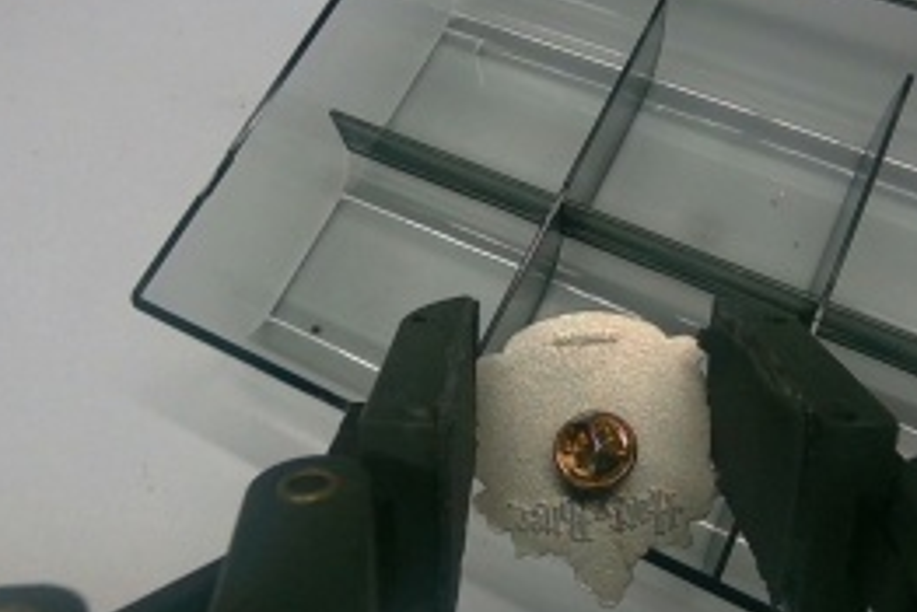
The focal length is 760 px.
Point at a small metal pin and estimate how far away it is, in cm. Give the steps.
Location: (596, 438)
Edges: (554, 452), (635, 452)
Apparent span = 635 − 554 = 81 px
Real span ≈ 1.0 cm
Distance from the camera = focal length × real span / apparent span = 760 × 1.0 / 81 = 9.4 cm
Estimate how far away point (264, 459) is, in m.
0.178
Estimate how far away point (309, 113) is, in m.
0.171
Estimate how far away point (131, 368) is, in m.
0.190
